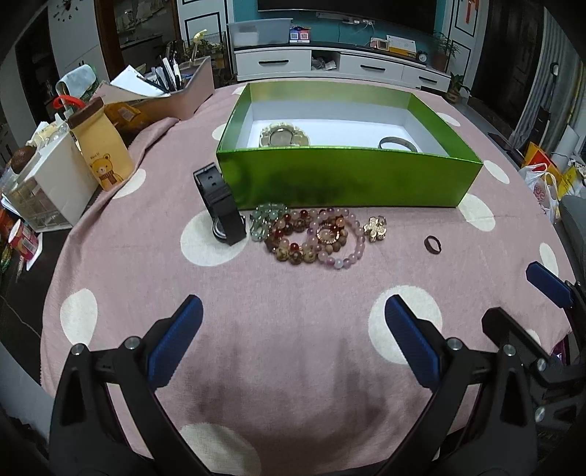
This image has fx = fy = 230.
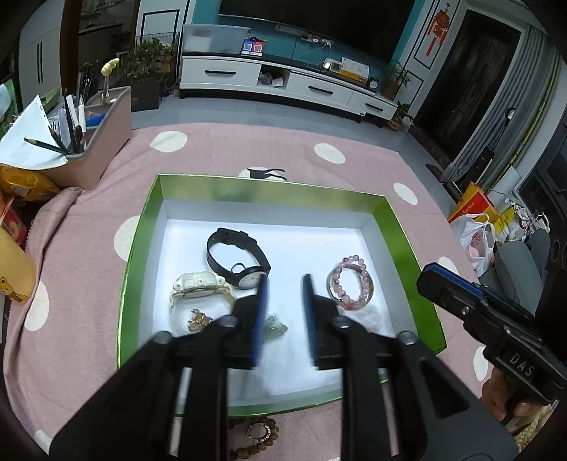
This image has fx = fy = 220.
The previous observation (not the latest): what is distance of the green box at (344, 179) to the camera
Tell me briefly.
It's 0.199 meters away.
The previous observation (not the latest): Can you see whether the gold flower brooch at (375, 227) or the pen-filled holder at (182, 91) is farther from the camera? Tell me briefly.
That would be the pen-filled holder.
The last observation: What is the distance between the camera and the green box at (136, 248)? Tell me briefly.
It's roughly 0.142 meters from the lens.
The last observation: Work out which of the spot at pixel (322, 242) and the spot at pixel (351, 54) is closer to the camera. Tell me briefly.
The spot at pixel (322, 242), I think.
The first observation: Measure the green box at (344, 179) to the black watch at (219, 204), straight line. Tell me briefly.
0.112 meters
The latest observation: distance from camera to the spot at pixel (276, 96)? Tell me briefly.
About 1.588 meters.
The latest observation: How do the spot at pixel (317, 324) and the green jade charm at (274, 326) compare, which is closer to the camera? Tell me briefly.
The spot at pixel (317, 324), I think.
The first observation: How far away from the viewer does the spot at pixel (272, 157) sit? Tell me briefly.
Its depth is about 0.177 meters.
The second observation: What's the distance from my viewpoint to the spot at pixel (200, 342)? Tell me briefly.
Around 0.063 meters.
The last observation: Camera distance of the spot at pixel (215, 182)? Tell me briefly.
It's about 0.207 meters away.
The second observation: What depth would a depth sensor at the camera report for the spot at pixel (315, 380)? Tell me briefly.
Maybe 0.172 meters.
